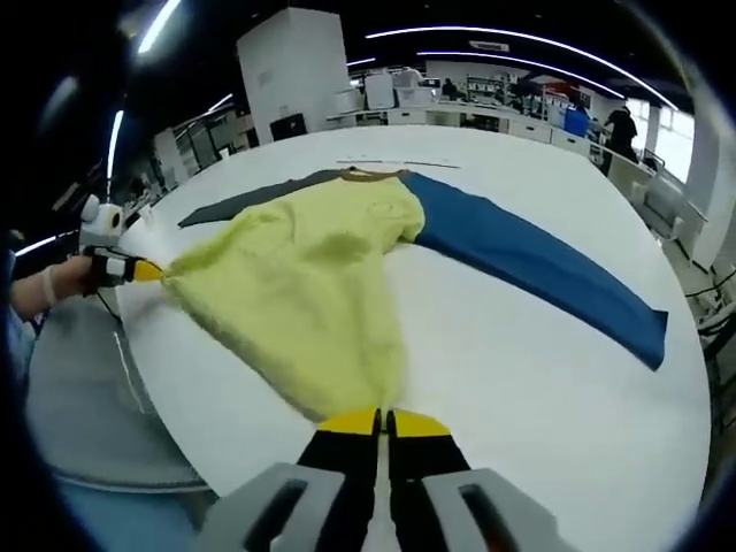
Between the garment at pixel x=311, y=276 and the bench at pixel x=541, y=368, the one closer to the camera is the bench.
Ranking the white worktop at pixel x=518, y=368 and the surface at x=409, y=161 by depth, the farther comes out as the surface at x=409, y=161.
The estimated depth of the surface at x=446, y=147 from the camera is 52.7 centimeters.
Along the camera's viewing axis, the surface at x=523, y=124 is 143.6 centimeters out.
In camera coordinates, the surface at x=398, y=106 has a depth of 188.1 centimeters.
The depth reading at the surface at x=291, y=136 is 220.2 centimeters.
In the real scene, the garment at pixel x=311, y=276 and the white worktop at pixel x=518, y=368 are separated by 16.8 centimeters, point to point.
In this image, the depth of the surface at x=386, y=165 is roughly 44.5 centimeters.
